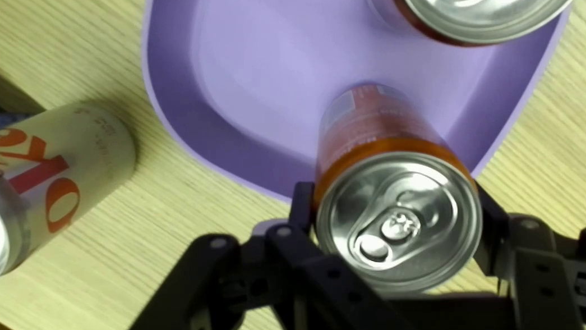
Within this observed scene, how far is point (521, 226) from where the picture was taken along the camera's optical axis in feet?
0.404

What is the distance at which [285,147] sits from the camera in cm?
23.1

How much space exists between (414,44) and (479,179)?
0.285 feet

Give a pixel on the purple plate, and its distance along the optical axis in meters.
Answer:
(261, 62), 0.222 meters

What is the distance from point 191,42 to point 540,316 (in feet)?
0.652

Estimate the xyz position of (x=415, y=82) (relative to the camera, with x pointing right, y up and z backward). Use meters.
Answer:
(0.065, 0.044, -0.216)

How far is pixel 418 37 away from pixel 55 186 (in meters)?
0.184

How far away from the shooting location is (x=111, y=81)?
0.237 metres

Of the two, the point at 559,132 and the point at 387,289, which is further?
the point at 559,132

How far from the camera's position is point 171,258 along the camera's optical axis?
270 millimetres

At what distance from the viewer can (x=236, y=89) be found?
0.746ft

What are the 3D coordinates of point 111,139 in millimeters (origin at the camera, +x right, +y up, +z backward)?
(-96, 14, -222)

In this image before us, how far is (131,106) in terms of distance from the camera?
0.240m

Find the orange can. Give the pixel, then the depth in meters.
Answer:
(395, 185), 0.127 meters

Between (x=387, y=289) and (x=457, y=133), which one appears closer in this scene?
(x=387, y=289)

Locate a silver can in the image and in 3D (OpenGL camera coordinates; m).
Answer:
(86, 152), at (-0.099, 0.006, -0.202)

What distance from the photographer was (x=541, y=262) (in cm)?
9.8

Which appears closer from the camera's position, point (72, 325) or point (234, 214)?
point (234, 214)

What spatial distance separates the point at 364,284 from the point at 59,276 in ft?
0.863

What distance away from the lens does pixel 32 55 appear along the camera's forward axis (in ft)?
0.779
